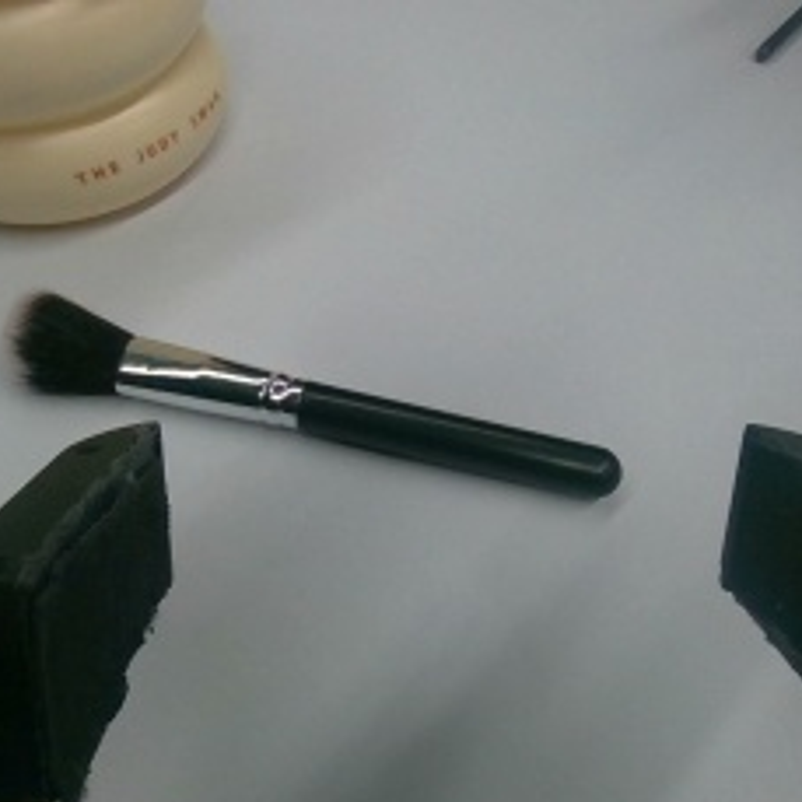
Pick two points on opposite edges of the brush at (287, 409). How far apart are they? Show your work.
True size ≈ 14.5 cm
Edges: (15, 334), (603, 496)
Apparent size = √((603 - 15)² + (496 - 334)²) = 610 px
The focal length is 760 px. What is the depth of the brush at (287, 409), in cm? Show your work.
Distance = focal length · true size / apparent size = 760 · 14.5 / 610 = 18.1 cm
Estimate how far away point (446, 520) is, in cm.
17.0
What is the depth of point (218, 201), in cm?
22.9
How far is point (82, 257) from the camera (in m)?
0.216
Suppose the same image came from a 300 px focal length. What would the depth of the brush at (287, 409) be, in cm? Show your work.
Distance = focal length · true size / apparent size = 300 · 14.5 / 610 = 7.1 cm
